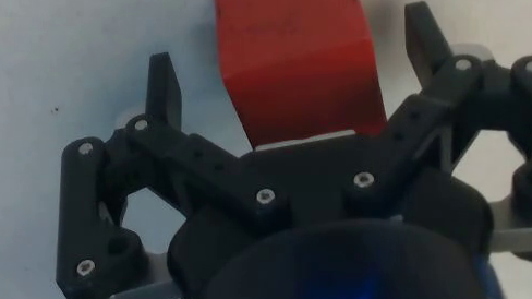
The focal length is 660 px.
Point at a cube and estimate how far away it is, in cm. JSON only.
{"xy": [295, 47], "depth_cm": 21.3}
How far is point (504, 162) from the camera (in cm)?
33.1
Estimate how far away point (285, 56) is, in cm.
21.2
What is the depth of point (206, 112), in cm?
29.7
